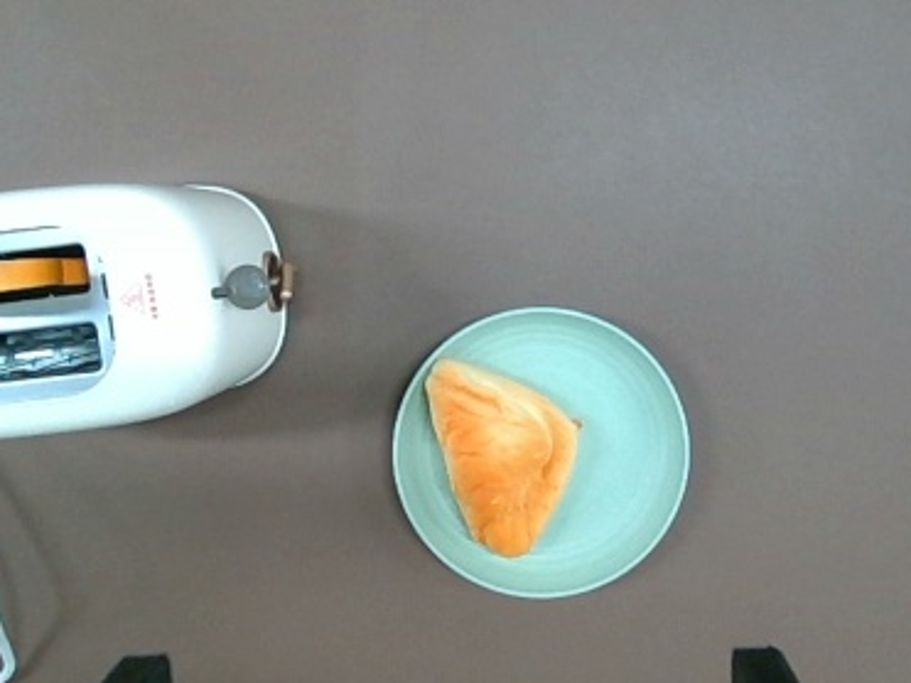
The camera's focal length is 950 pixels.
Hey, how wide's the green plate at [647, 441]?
20.4 cm
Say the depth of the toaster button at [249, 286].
51.3 cm
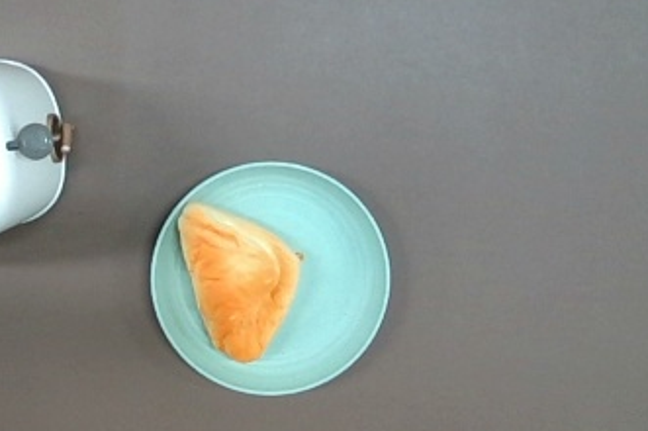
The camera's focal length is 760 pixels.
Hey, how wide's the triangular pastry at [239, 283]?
9.6 cm
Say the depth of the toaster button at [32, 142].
50.1 cm
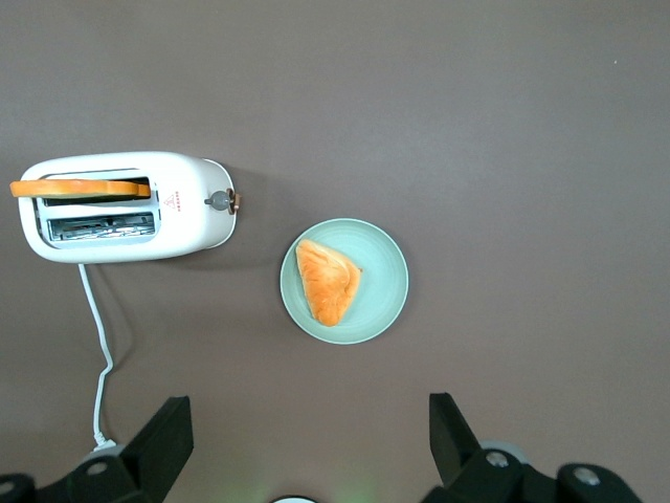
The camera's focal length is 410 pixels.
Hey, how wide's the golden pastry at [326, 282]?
9.4 cm
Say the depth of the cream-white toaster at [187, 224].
48.3 cm
